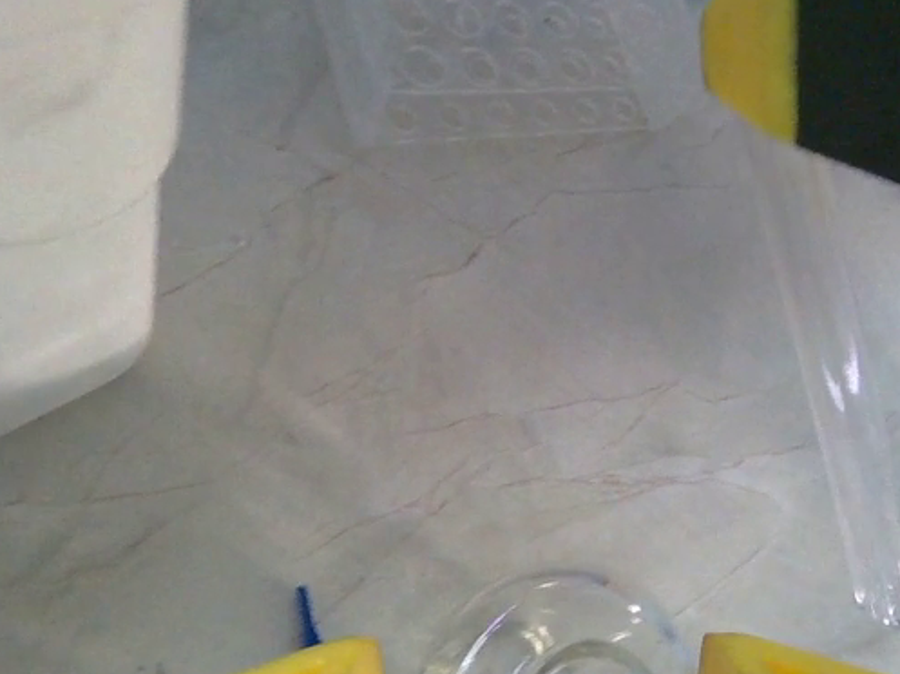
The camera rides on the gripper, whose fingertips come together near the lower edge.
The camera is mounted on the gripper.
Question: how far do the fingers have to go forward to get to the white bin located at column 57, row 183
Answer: 2.4 centimeters more.

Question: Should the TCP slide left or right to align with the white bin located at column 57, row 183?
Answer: Left, no doubt.

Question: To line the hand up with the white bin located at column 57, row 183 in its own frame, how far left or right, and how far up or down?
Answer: It's 6.1 centimeters to the left and 5.8 centimeters up in the gripper's frame.

